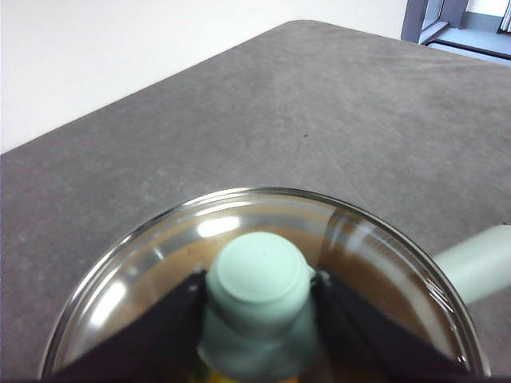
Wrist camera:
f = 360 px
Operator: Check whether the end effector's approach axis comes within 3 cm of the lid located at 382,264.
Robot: no
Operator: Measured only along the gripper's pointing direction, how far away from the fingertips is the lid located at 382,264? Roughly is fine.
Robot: ~0.04 m
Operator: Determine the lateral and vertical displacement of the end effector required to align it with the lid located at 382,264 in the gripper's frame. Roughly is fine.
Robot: right by 0.06 m / down by 0.02 m
